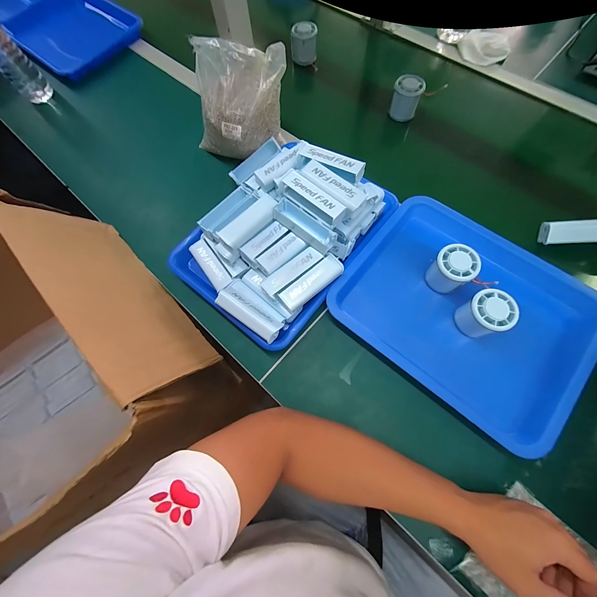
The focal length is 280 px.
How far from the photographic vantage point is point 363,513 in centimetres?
47.5

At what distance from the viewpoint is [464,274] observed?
1.259 ft

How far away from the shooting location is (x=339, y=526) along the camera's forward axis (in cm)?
45.9

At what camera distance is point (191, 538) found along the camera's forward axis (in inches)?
7.79

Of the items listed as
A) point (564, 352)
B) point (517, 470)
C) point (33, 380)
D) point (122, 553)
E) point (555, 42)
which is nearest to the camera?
point (122, 553)

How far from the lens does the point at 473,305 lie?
1.211ft

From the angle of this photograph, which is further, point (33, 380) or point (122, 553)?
point (33, 380)

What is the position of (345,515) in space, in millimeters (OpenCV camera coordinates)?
(81, 372, 474)

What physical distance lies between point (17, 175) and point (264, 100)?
801 millimetres

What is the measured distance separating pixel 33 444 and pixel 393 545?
0.539 metres

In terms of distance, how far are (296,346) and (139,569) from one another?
0.944 ft

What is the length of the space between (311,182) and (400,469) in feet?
1.277

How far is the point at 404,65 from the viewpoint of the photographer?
743 millimetres

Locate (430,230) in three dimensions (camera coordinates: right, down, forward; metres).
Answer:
(0.229, -0.118, 0.481)

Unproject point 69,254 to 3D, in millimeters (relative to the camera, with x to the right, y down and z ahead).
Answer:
(-325, -62, 393)

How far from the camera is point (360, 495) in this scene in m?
0.315

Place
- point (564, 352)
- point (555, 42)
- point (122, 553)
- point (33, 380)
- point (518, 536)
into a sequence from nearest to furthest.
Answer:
point (122, 553) < point (518, 536) < point (564, 352) < point (33, 380) < point (555, 42)

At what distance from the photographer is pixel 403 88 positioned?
1.742 feet

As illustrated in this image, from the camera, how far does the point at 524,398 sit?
36.7 cm

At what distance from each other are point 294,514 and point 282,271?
1.317 ft

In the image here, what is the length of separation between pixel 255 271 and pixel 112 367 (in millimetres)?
223

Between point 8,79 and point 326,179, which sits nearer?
point 326,179
